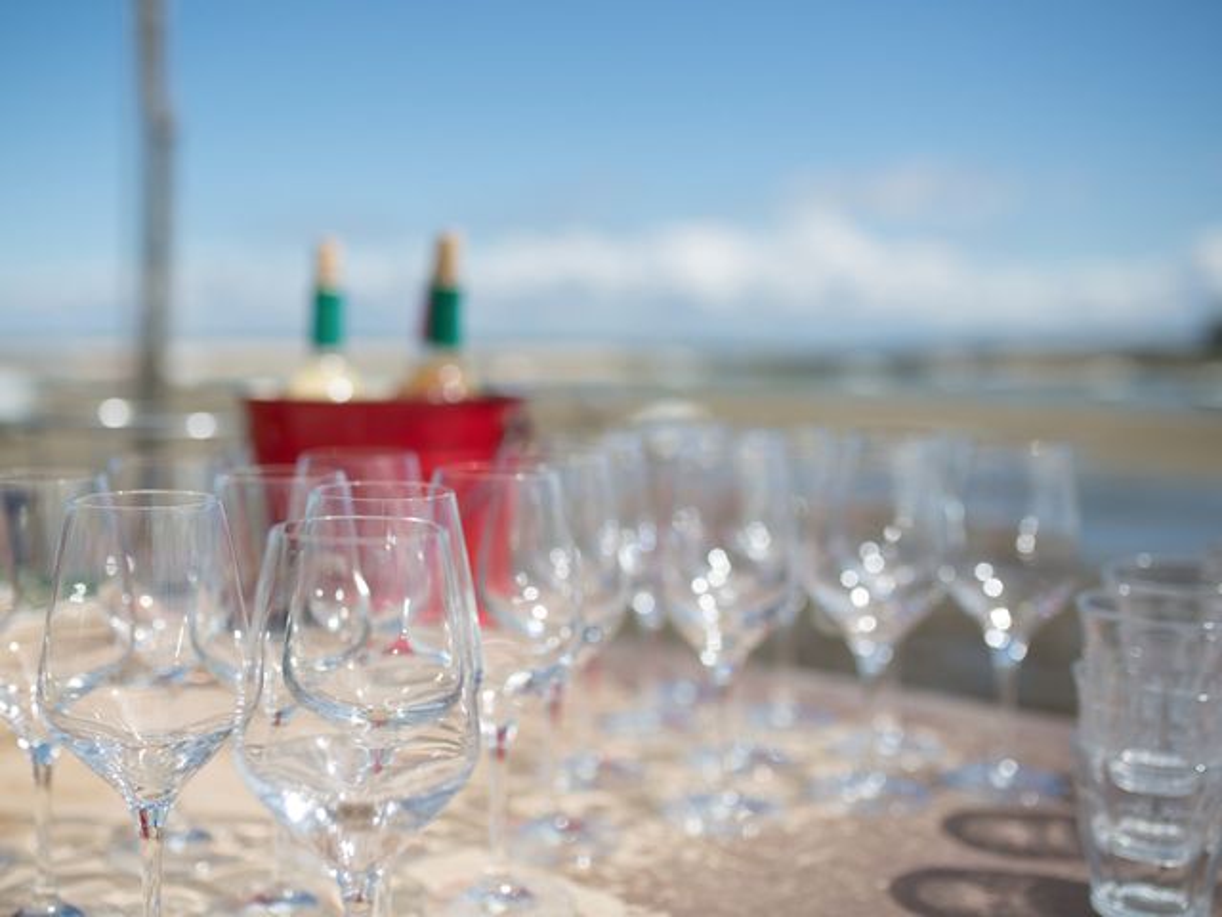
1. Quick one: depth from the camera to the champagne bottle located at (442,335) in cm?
147 cm
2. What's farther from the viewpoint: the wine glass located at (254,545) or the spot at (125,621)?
the wine glass located at (254,545)
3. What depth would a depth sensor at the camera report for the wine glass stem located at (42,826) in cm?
106 cm
